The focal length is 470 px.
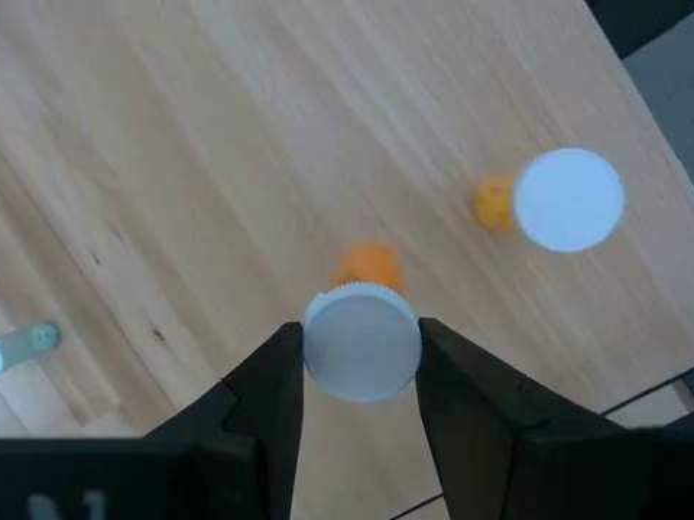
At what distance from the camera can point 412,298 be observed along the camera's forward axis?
0.185m

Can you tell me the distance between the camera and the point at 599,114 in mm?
174

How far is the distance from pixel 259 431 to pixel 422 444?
0.459 ft

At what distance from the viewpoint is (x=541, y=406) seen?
0.068m

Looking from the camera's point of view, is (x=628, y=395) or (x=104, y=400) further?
(x=104, y=400)

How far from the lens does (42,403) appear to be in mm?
356

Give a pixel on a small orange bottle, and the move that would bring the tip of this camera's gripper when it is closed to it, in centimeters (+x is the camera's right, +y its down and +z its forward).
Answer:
(365, 340), offset (0.2, -0.1, -0.7)

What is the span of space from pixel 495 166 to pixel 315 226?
71 millimetres

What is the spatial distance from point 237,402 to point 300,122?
136 mm

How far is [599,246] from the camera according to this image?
0.589 ft

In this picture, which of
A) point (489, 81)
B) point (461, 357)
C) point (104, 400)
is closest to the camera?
point (461, 357)

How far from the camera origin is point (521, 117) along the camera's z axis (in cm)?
17.6

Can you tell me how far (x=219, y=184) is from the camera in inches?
7.25

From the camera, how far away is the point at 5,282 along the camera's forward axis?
0.347 metres

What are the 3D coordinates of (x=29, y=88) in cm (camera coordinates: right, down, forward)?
(-23.9, -12.9, 33.1)

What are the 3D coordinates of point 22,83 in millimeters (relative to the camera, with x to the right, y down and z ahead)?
(-245, -134, 330)

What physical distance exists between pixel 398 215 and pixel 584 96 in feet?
0.257
